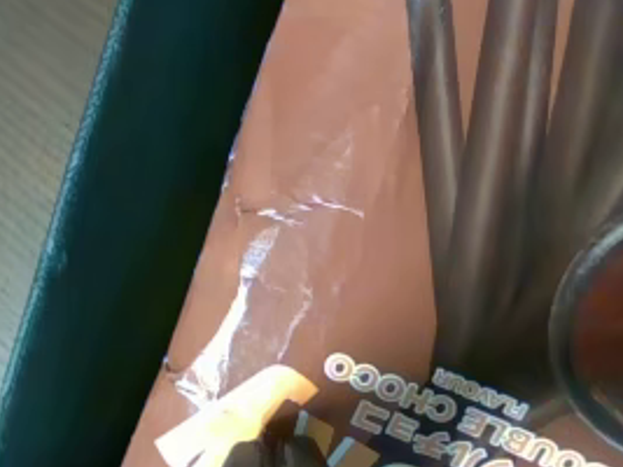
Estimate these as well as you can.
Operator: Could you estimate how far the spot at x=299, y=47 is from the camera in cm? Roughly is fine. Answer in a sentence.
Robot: The spot at x=299, y=47 sits about 10 centimetres away.
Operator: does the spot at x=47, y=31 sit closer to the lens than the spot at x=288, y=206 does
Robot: no
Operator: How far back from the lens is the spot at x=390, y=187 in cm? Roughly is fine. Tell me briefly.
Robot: Approximately 10 centimetres.
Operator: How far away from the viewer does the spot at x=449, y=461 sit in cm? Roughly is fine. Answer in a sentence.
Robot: The spot at x=449, y=461 sits about 10 centimetres away.
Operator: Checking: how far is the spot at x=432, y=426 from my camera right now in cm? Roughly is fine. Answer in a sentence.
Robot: It's about 10 centimetres away.
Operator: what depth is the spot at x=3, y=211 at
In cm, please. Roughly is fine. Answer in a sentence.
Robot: I'd say 21 centimetres.
